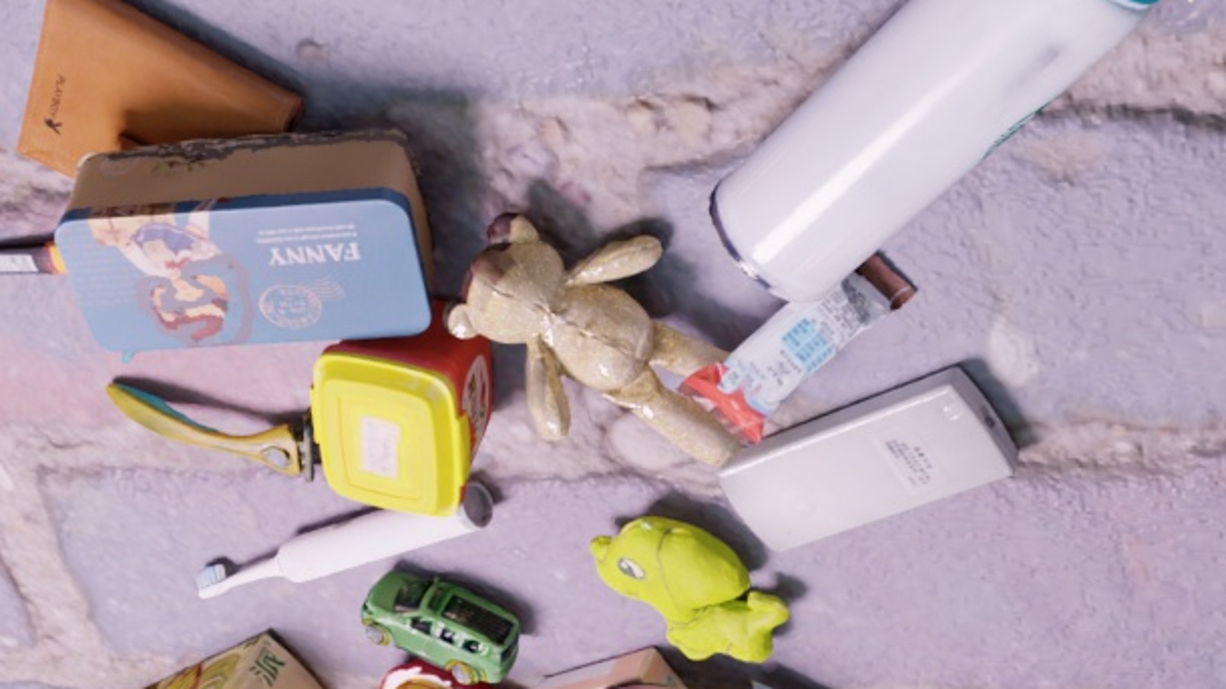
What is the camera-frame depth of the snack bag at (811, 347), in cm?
81.5
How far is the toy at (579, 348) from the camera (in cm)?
85.4
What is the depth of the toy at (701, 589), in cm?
94.2
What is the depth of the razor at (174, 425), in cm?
101.8
